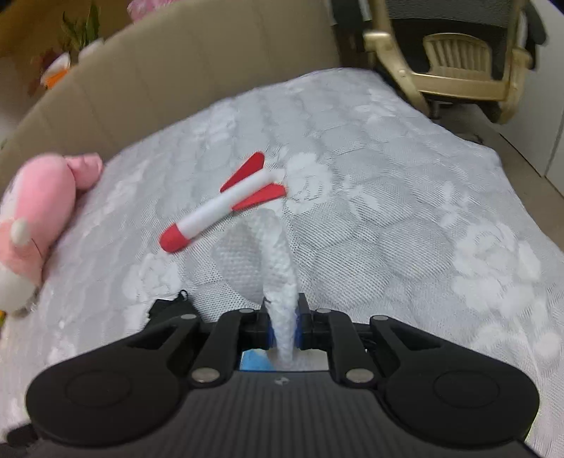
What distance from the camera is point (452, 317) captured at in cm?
18.3

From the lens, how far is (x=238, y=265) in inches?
5.72

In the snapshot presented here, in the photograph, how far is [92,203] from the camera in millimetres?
503

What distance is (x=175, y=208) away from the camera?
380mm

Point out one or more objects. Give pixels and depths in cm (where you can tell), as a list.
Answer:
- chair (458, 63): 42.0 cm
- pink plush (38, 197)
- cardboard wall (176, 70): 53.5 cm
- white wipe (275, 253): 13.2 cm

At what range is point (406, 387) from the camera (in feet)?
0.159

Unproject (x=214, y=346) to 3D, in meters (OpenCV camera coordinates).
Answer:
(-0.020, 0.031, 0.070)

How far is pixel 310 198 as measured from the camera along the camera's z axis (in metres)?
0.308

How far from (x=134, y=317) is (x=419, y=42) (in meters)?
0.781

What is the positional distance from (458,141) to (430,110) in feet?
0.960

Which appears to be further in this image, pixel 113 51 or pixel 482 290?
pixel 113 51

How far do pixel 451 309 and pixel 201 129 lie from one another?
0.565 m

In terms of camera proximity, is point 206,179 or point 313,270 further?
point 206,179

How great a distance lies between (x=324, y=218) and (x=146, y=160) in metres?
0.464

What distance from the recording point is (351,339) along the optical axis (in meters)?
0.075

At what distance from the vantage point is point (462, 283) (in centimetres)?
19.6

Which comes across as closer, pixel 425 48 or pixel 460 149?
pixel 460 149

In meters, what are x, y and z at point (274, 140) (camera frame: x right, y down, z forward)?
(-0.016, -0.166, 0.416)
